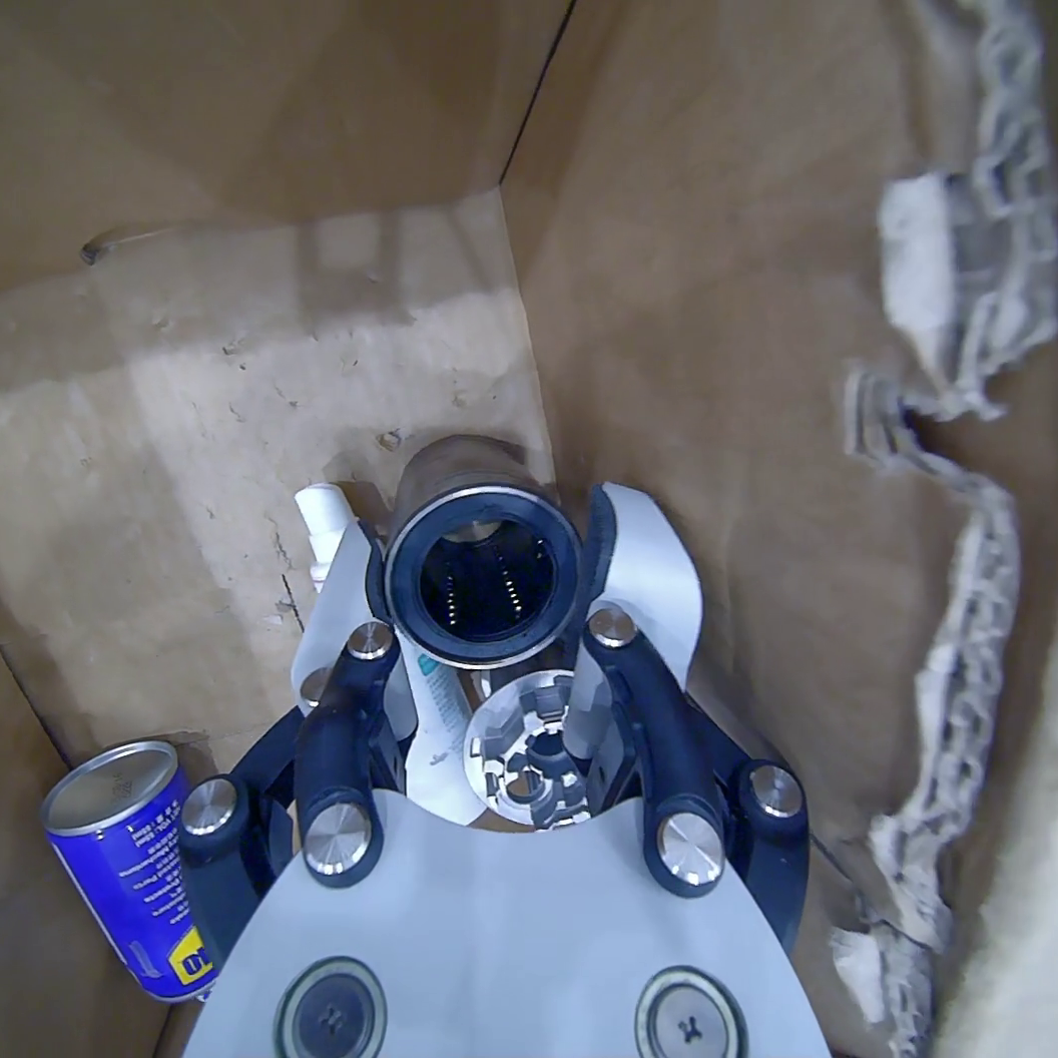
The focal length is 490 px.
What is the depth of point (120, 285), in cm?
15.0
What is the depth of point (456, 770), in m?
0.17
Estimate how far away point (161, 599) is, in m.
0.18
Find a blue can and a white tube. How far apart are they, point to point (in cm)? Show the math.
Blue can: at (131, 861), depth ≈ 15.8 cm
White tube: at (326, 518), depth ≈ 16.5 cm
Offset across the image ≈ 13.2 cm
Depth offset = 16.5 − 15.8 = 0.7 cm
Straight-line distance = √(offset across the image² + depth offset²) = √(13.2² + 0.7²) = 13.2 cm
